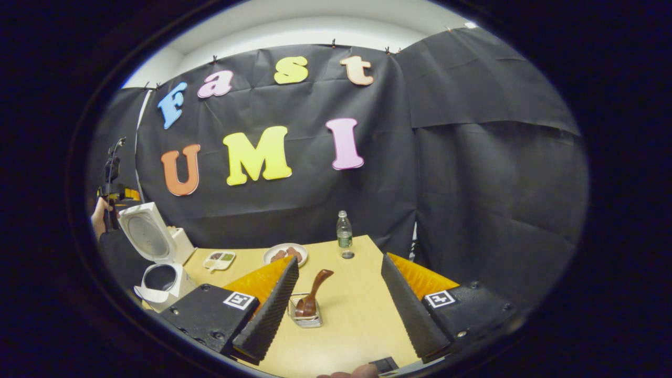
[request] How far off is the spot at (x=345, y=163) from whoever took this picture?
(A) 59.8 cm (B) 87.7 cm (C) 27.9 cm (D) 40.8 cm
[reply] (B)
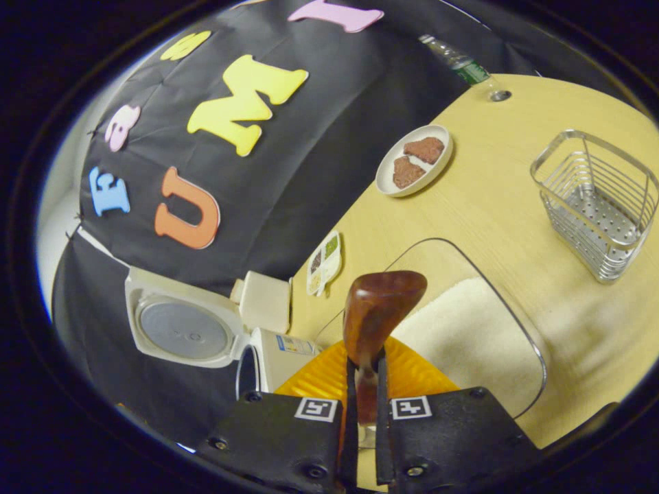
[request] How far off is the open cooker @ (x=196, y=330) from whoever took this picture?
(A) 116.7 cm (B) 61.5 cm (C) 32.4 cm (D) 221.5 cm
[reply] (C)
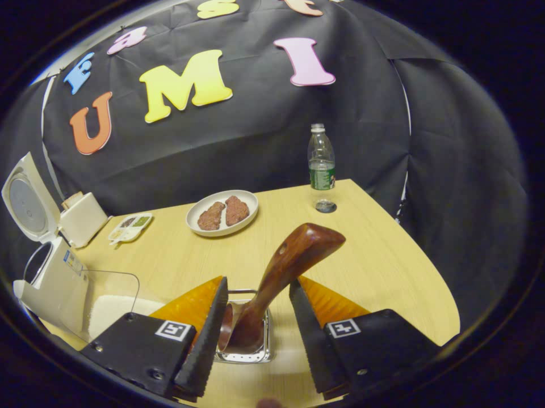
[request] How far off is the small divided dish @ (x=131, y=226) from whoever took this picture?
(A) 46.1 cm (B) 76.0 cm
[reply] (A)
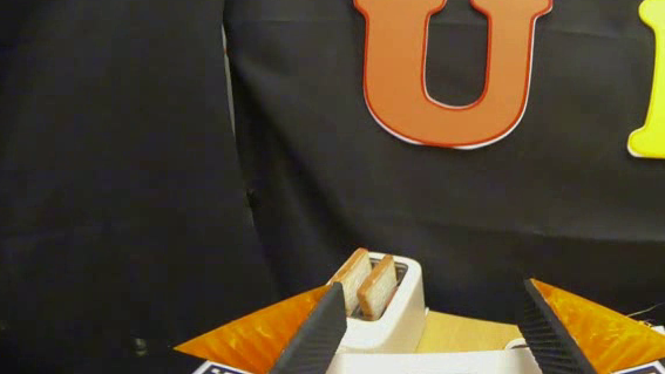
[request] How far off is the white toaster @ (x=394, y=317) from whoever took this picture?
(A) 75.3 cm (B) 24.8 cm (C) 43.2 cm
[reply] (C)
